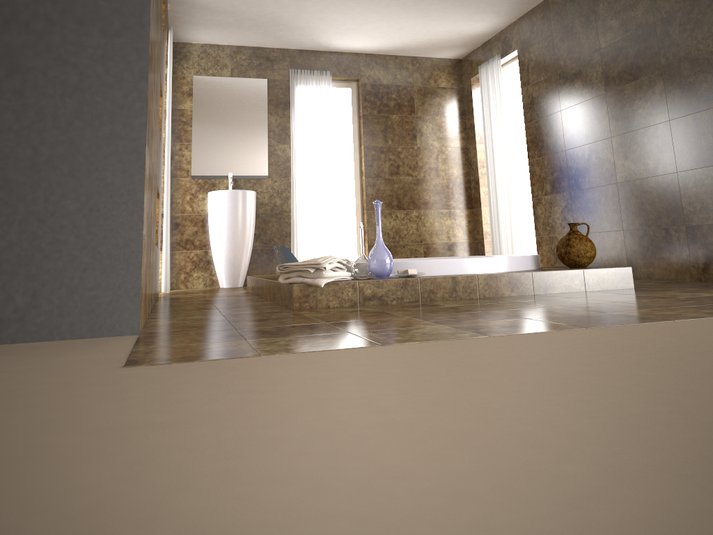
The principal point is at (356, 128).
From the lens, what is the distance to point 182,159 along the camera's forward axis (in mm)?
6035

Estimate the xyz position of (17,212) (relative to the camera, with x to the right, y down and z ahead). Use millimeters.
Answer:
(-1195, 295, 2122)

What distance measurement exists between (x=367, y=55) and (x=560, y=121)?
241 cm

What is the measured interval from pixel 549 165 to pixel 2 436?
16.6 feet

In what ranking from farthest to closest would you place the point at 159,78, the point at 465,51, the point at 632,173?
the point at 465,51 → the point at 632,173 → the point at 159,78

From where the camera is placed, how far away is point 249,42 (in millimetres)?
6359

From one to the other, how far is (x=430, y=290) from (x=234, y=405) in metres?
2.20

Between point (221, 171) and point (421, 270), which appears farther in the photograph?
point (221, 171)

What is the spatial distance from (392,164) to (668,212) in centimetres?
309

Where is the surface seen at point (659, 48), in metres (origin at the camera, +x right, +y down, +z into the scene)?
(2.12, -0.57, 4.22)

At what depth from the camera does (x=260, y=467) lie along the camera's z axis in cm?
73

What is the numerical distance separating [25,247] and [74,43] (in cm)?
77

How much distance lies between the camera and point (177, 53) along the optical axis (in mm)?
6244

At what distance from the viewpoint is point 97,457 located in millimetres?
792

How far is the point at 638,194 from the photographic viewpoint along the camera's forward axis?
4.38 meters

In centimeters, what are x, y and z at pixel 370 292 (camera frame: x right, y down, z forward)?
(7, 83, 305)

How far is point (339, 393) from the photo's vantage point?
110 centimetres

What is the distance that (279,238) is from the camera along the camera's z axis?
20.2 ft

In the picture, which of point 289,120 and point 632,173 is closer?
point 632,173

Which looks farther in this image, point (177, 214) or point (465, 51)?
point (465, 51)

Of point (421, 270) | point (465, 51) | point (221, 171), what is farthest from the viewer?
point (465, 51)

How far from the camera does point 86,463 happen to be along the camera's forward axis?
2.52 ft

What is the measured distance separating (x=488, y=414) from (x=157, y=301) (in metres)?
3.47
